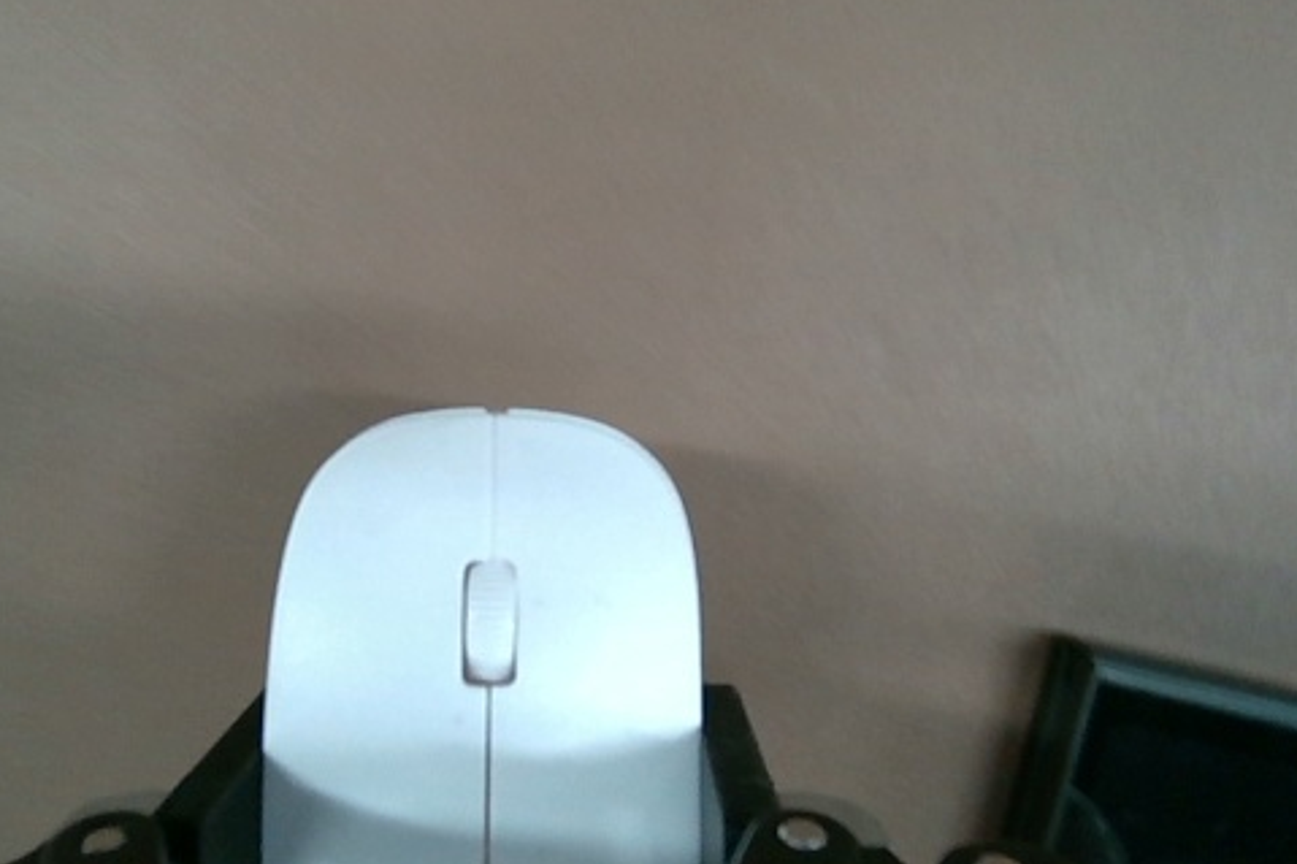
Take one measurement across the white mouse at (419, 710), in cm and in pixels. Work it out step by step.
True size ≈ 5.3 cm
Edge pixels: (266, 710), (699, 710)
Size in the image = 699 - 266 = 433 px
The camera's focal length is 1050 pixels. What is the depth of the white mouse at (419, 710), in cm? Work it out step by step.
Depth = focal length * true size / size in the image = 1050 * 5.3 / 433 = 12.9 cm
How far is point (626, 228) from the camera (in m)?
0.186
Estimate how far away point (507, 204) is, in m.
0.186
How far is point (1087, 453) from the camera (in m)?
0.183
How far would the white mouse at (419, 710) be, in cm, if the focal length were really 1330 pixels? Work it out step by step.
Depth = focal length * true size / size in the image = 1330 * 5.3 / 433 = 16.3 cm
